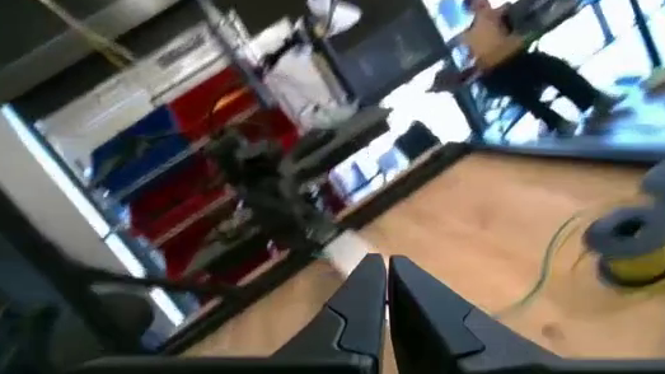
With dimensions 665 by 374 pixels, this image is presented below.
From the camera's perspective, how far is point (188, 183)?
234.6 centimetres

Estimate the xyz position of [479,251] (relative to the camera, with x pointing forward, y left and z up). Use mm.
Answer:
(469, -171, -75)

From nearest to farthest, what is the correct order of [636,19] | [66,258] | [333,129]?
[66,258]
[333,129]
[636,19]

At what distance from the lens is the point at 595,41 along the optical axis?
321.5cm

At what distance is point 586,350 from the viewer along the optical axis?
10.93 inches

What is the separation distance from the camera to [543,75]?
2.66 m

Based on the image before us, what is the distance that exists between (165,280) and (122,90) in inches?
88.92

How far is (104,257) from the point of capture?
110.72 inches

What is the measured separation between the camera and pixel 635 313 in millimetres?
279

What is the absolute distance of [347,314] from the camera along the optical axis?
0.07 meters

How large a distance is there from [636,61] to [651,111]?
836 mm

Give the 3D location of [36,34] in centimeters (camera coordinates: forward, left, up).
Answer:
(253.8, 175.3, 89.8)

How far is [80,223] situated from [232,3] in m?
1.74

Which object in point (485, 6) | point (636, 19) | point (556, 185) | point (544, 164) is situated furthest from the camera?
point (636, 19)

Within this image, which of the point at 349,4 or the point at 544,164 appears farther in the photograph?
the point at 349,4

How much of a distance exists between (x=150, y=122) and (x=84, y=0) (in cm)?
92.7

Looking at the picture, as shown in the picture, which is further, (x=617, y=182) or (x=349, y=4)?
(x=349, y=4)

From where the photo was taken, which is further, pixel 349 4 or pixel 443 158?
pixel 349 4

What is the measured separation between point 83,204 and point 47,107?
2.062 feet

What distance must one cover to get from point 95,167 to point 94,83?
0.60 m

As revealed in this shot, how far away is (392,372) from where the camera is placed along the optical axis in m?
0.38

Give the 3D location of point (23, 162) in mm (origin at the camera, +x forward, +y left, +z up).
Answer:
(2662, 1940, 153)

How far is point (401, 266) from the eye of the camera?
9.4 centimetres
